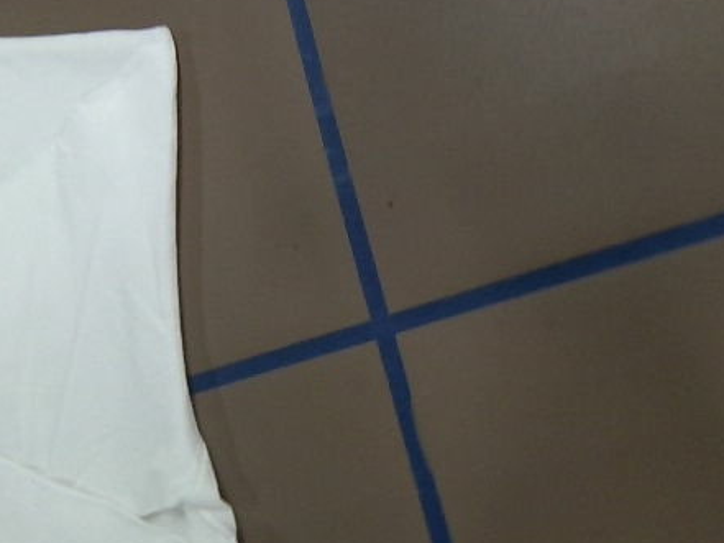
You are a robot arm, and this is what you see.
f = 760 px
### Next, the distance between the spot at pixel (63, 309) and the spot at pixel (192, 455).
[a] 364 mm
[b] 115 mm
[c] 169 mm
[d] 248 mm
b

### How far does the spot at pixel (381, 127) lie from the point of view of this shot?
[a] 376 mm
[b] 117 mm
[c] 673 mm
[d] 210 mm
a

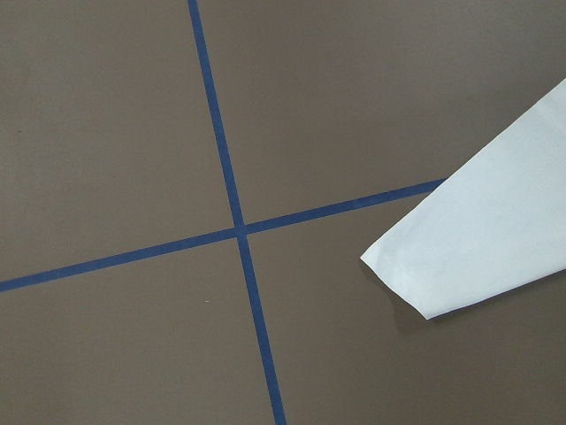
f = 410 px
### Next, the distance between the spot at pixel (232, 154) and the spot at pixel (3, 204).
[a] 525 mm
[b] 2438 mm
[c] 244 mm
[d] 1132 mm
c

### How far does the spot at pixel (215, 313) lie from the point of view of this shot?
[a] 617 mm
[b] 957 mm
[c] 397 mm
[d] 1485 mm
c

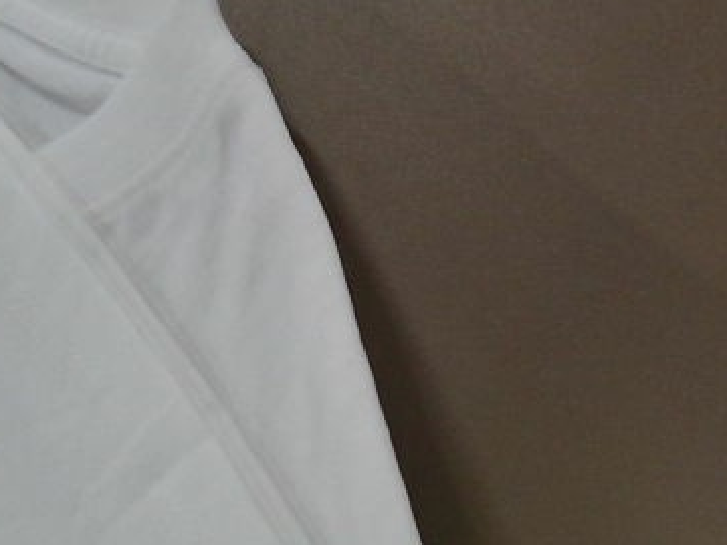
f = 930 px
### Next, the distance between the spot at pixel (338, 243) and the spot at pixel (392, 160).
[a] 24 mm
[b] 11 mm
a

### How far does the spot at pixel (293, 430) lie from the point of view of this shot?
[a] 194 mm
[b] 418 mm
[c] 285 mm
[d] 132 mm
a

